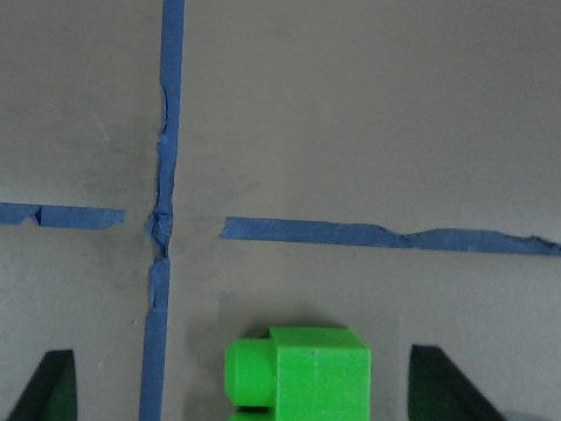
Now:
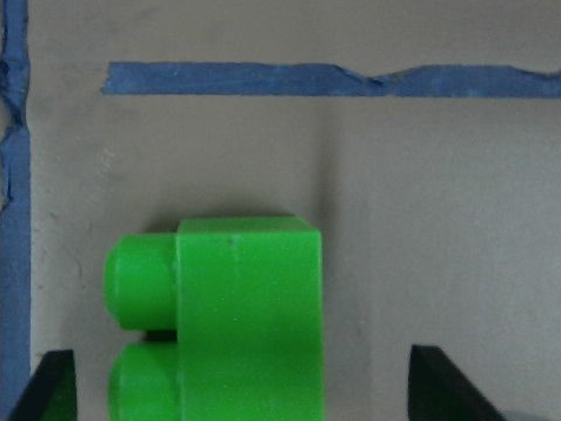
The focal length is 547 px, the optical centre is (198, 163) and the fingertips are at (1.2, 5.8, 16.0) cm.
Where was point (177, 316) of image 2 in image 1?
[276, 401]
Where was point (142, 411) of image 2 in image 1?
out of view
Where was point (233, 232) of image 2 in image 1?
[314, 346]
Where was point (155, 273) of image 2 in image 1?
[262, 370]
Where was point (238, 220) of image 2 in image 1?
[310, 331]
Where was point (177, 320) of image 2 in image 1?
[276, 403]
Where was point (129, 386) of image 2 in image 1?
out of view
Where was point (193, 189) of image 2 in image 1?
[278, 305]
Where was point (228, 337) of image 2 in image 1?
[309, 416]
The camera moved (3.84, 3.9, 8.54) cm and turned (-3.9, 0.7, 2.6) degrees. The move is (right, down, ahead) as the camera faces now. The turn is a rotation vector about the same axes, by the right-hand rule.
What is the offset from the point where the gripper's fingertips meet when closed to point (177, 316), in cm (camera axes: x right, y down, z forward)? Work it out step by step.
In image 1: (276, 401)
Lens distortion: small
Without the rotation = (276, 401) rotated by (3.9, -0.7, -2.6) degrees = (277, 354)
Disparity in x = 277 - 177 = 100 px
Pixels from centre = 277 - 198 = 79 px
Depth = (focal length * move right - pixels from centre * move ahead) / disparity = (547 * 3.84 - 79 * 8.54) / 100 = (2100.48 - 674.66) / 100 = 1425.82 / 100 = 14.3 cm
Right of the camera = (x - centre x) * depth / focal length = (177 - 198) * 14.3 / 547 = -0.5 cm
Down from the camera = (y - centre y) * depth / focal length = (316 - 163) * 14.3 / 547 = 4.0 cm
From the fingertips = (right, down, depth) - fingertips = (-0.5, 4.0, 14.3) - (1.2, 5.8, 16.0) = (-1.7, -1.8, -1.7) cm
Between the fingers? no
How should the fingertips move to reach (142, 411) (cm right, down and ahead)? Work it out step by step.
In image 1: out of view, so can't triangulate
Depth by eye ~ 14.4 cm
Right of the camera = (x - centre x) * depth / focal length = (142 - 198) * 14.4 / 547 = -1.5 cm
Down from the camera = (y - centre y) * depth / focal length = (411 - 163) * 14.4 / 547 = 6.5 cm
From the fingertips = (right, down, depth) - fingertips = (-1.5, 6.5, 14.4) - (1.2, 5.8, 16.0) = (-2.7, 0.7, -1.6) cm
Between the fingers? maybe
